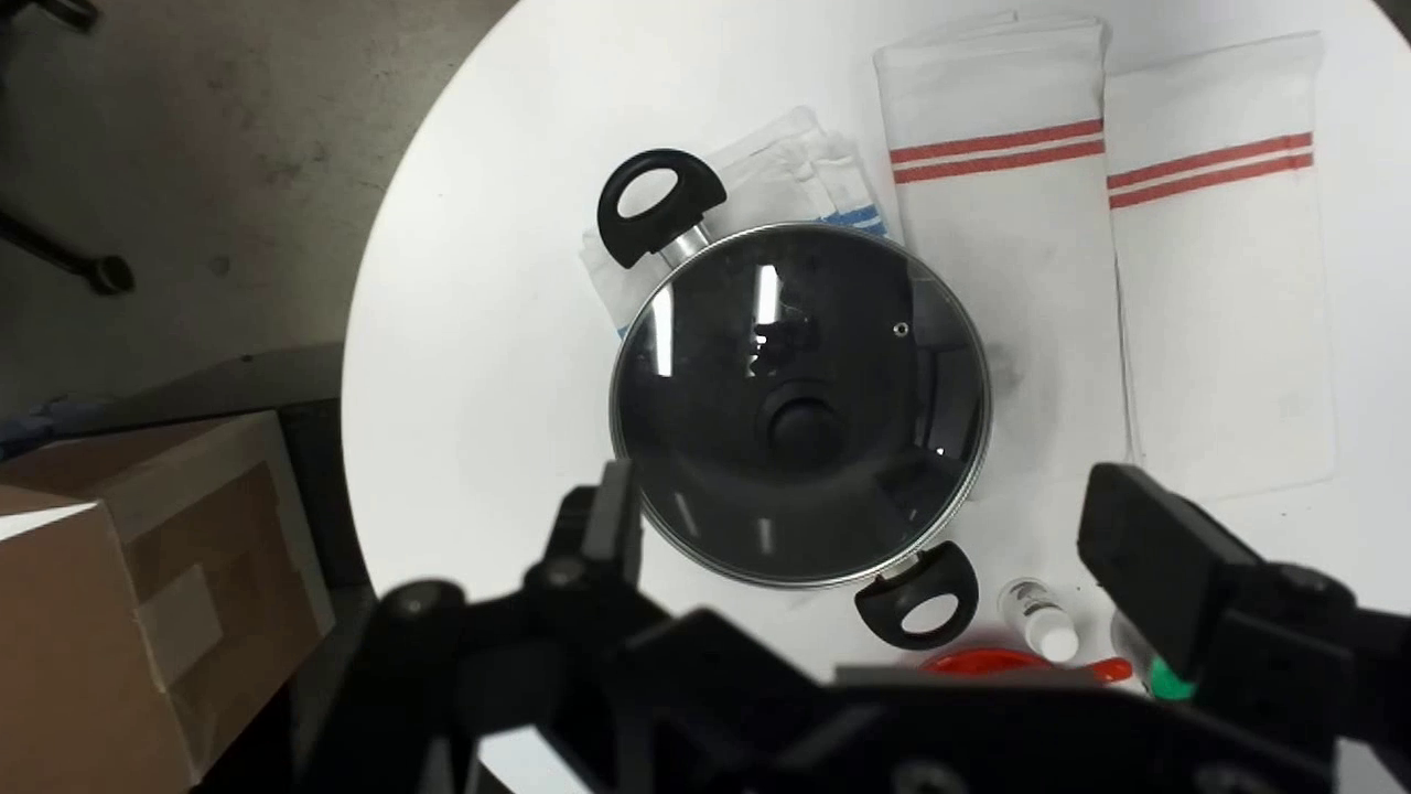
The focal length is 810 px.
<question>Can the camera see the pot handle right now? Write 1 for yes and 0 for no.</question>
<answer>1</answer>
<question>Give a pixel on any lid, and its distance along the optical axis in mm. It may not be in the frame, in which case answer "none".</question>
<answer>x=794, y=508, 561 mm</answer>
